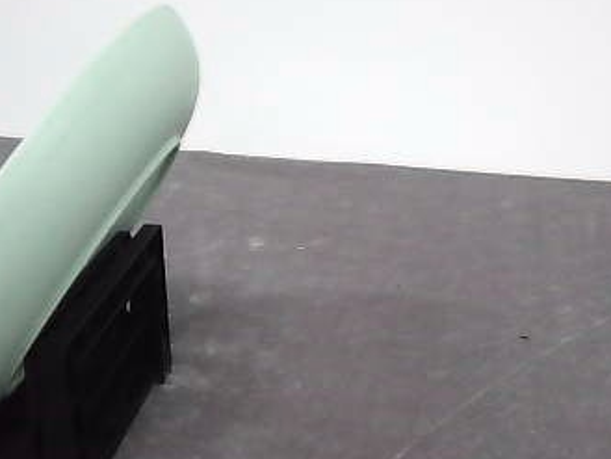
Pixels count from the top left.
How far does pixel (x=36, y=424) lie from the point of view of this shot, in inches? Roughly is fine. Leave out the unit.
12
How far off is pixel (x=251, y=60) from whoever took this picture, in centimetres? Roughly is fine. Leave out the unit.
72
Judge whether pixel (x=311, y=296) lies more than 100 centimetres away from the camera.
No.
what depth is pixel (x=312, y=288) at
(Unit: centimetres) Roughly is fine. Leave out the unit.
50
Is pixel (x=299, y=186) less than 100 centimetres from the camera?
Yes.
